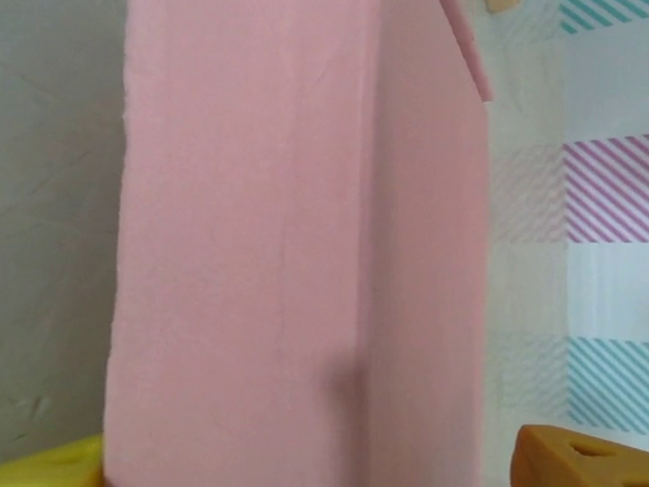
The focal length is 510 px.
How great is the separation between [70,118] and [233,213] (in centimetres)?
4.5

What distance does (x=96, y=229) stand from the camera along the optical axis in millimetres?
96

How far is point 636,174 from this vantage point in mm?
413

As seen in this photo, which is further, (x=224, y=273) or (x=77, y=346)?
(x=77, y=346)

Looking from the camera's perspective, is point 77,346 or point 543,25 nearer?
point 77,346

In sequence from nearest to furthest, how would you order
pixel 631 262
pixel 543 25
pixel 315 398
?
pixel 315 398
pixel 543 25
pixel 631 262

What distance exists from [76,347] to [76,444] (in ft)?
0.059

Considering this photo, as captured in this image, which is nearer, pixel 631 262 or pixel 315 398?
pixel 315 398

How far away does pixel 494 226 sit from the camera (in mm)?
281

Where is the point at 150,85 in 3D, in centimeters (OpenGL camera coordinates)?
(-2.5, 2.3, -7.5)

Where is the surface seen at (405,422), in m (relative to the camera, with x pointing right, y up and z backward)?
(0.013, -0.029, -0.081)

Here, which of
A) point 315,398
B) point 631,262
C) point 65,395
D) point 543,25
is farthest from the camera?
point 631,262

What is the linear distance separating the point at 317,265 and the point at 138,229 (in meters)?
0.027

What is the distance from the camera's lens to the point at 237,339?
0.223 ft

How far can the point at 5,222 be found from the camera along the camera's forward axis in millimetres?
83

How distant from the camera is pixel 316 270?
0.066m

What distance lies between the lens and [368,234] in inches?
2.62

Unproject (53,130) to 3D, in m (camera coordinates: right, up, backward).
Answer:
(-0.048, 0.020, -0.090)

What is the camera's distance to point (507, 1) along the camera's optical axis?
0.263 m

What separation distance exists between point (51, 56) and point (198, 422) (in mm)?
68

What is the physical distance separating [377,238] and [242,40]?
3.3 cm

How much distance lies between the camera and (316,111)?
0.067m
